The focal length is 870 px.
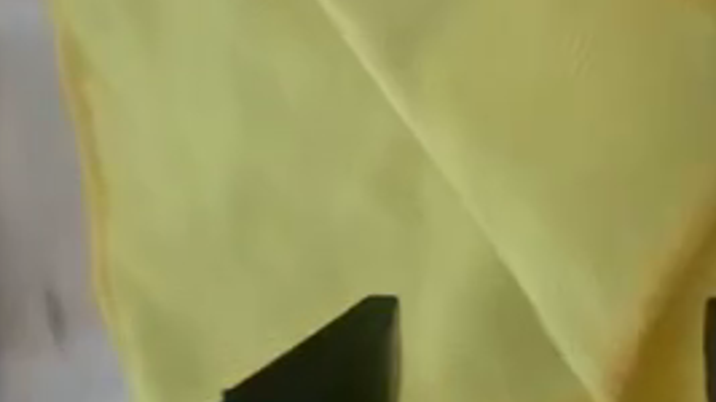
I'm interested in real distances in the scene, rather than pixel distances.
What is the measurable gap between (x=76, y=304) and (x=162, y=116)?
0.202 feet

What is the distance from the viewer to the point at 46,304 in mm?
256

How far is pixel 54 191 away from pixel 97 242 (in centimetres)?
2.4

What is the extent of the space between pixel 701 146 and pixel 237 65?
112 millimetres

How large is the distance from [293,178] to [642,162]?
8.3cm

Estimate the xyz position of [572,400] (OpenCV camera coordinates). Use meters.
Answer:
(0.037, 0.034, 0.147)

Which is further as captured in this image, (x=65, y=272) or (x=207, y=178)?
(x=65, y=272)

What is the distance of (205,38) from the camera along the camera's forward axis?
0.21m

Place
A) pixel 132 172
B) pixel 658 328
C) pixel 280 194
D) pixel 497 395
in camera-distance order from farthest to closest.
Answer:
pixel 132 172
pixel 280 194
pixel 497 395
pixel 658 328

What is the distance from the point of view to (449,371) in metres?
0.16

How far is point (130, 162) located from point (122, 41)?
0.03m

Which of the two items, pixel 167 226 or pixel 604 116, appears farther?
pixel 167 226

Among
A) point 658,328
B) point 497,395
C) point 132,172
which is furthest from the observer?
point 132,172

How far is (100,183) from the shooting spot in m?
0.24

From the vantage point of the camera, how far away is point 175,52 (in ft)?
0.71

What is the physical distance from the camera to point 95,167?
0.24m

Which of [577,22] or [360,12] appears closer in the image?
[577,22]

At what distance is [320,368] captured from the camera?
8.5cm

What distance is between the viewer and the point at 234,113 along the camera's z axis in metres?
0.20

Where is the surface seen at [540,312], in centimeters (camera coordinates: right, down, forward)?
(3.1, 1.9, 14.5)

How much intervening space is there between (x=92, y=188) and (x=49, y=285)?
0.03 m

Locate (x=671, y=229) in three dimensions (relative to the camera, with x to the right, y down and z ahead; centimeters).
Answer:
(4.9, 0.4, 13.0)

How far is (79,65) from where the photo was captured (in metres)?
0.24
